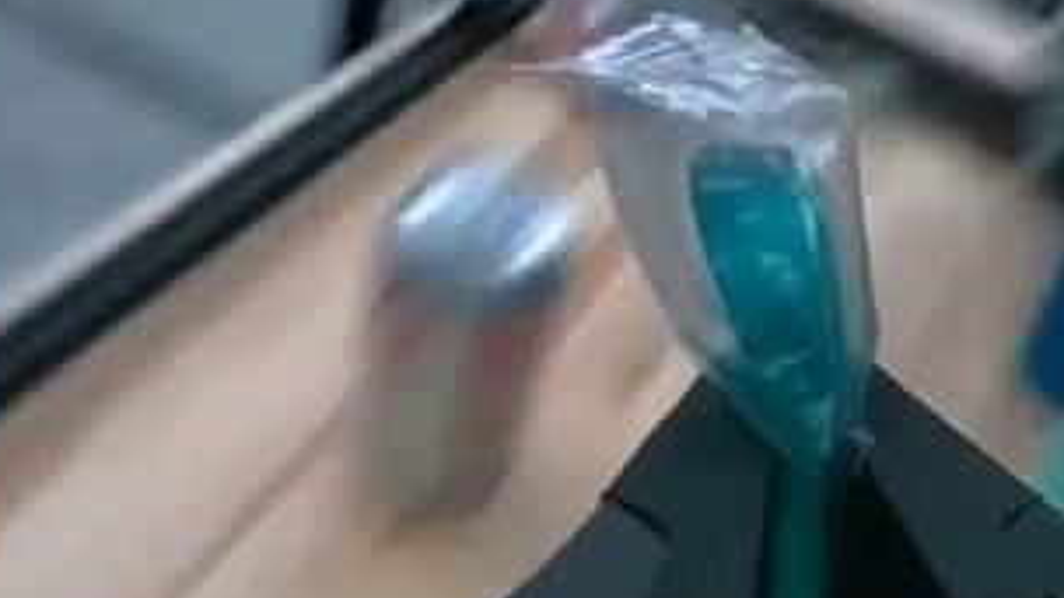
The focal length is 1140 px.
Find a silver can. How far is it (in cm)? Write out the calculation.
Location: (481, 232)
Endpoints: (371, 328), (544, 350)
Span in the image = sqrt((544 - 371)**2 + (350 - 328)**2) = 174 px
Physical span ~ 5.5 cm
Depth = focal length * physical span / span in the image = 1140 * 5.5 / 174 = 36.0 cm
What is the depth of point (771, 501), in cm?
7.7
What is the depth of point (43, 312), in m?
0.42
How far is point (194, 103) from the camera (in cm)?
188.7
